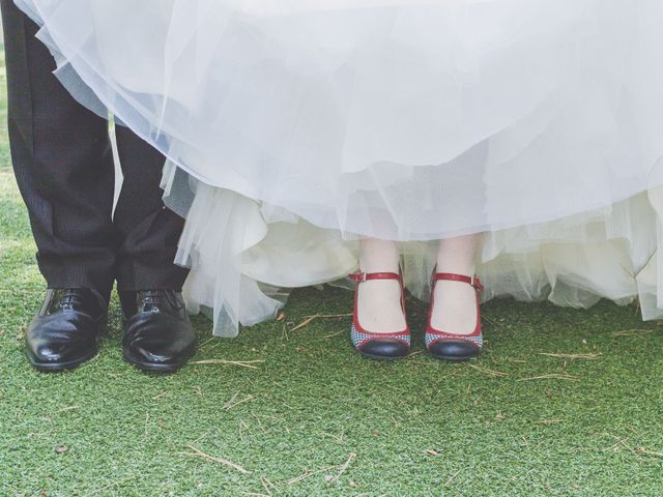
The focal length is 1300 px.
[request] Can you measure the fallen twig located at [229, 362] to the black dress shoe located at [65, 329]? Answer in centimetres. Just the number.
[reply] 24
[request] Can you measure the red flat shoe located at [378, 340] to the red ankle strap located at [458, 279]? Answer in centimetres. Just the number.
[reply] 16
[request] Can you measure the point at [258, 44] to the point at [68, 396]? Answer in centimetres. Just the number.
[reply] 55
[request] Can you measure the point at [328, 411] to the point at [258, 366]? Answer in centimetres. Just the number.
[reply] 17
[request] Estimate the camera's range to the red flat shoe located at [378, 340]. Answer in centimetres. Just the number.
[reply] 192
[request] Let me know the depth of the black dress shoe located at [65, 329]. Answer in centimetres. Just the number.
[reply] 188
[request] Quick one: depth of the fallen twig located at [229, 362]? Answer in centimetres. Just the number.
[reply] 191
